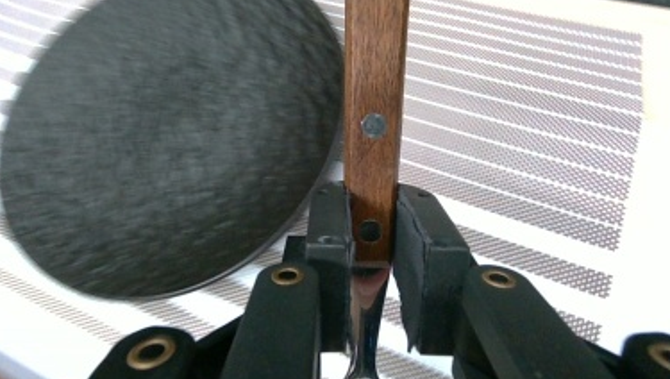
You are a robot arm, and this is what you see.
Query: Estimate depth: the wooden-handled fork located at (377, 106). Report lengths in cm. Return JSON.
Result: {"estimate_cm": 8.4}
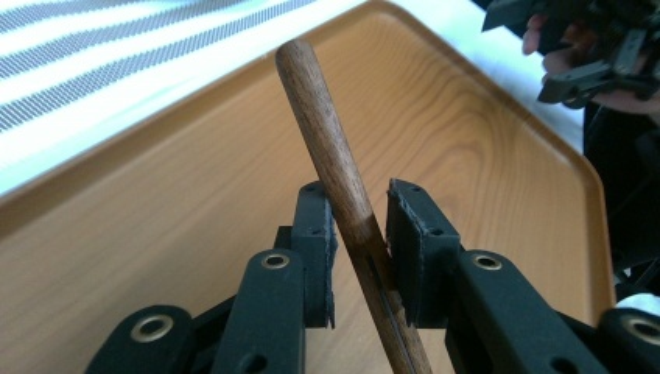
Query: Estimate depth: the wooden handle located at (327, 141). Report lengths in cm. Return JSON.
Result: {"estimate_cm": 8.7}
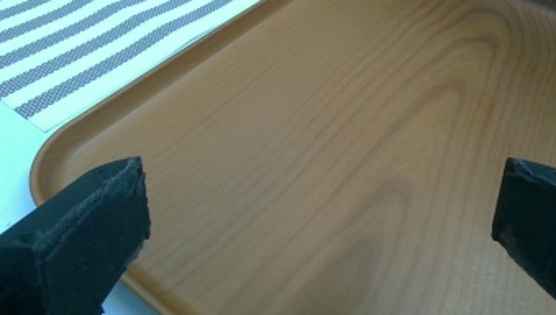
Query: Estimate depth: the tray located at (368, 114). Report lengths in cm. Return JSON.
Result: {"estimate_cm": 20.4}
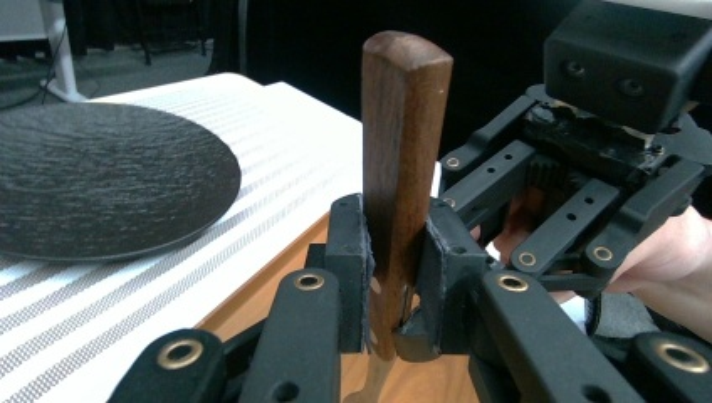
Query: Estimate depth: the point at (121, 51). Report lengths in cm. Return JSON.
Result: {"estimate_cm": 217.4}
